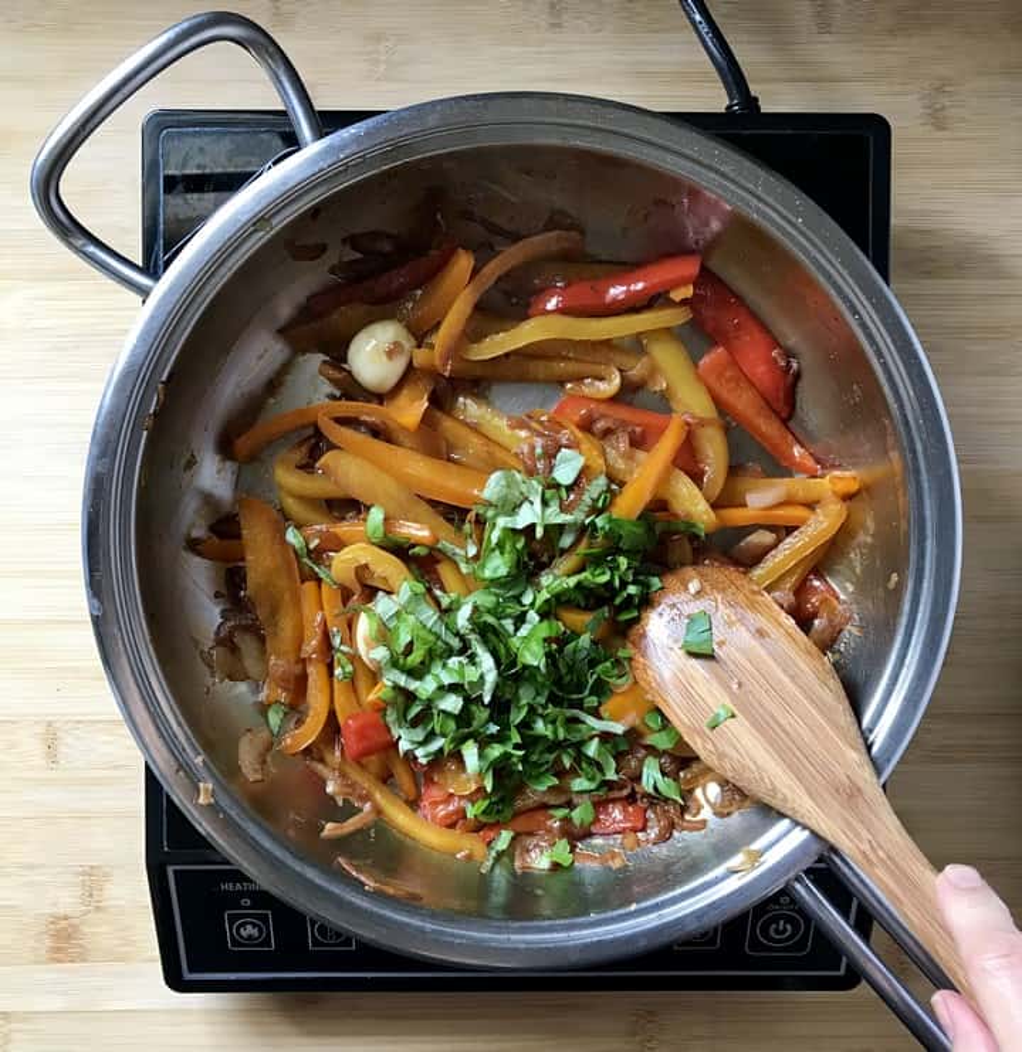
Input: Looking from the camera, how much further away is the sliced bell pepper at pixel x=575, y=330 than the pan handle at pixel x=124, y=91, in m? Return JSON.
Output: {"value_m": 0.107}
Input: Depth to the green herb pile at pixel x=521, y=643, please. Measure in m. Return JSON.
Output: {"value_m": 0.683}
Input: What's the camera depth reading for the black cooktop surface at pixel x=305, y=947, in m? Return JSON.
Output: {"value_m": 0.692}
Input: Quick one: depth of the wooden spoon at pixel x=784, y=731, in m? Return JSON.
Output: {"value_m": 0.656}
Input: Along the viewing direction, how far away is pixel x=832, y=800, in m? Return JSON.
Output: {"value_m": 0.633}
